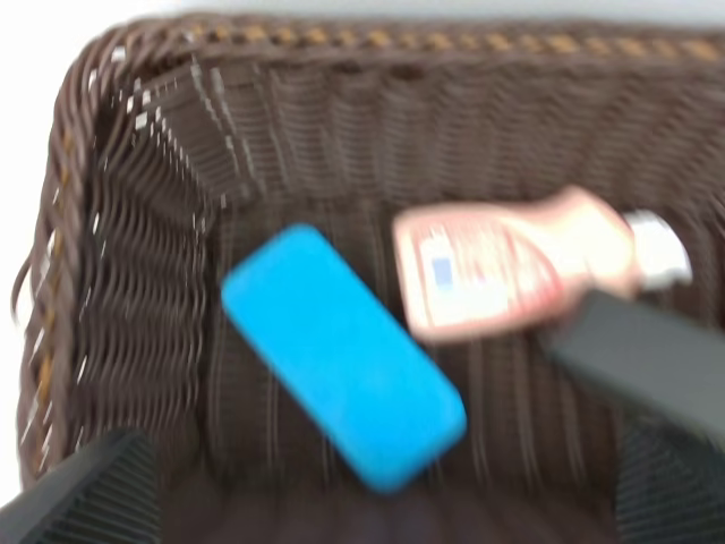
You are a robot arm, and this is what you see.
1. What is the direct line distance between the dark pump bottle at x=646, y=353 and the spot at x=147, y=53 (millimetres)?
Around 192 millimetres, point to point.
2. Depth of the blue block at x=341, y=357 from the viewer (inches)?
About 10.7 inches from the camera.
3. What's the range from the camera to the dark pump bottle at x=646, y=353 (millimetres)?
Roughly 230 millimetres.
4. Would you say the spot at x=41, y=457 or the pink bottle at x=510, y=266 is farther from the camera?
It's the pink bottle at x=510, y=266.
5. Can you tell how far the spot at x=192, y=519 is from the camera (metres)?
About 0.253 metres.
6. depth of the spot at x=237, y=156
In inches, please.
Close to 11.3 inches.
